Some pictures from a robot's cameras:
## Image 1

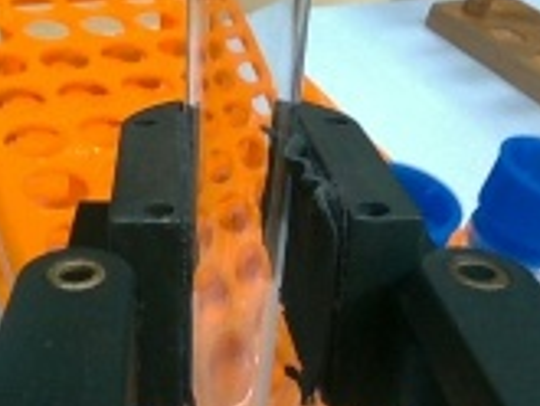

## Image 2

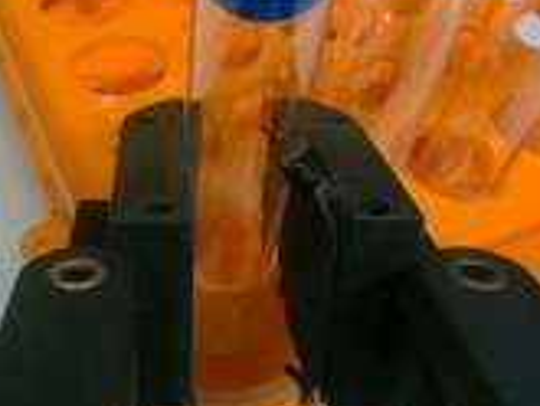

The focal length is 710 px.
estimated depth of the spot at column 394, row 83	8 cm.
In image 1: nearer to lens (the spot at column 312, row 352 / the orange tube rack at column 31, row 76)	The spot at column 312, row 352.
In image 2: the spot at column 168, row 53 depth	14 cm.
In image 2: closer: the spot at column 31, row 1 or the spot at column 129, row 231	The spot at column 129, row 231.
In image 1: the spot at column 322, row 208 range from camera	8 cm.
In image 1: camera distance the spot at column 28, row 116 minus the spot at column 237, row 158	13 cm.
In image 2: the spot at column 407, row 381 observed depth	8 cm.
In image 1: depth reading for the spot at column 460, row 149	34 cm.
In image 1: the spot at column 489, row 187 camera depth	12 cm.
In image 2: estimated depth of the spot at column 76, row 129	12 cm.
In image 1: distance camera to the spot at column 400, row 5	46 cm.
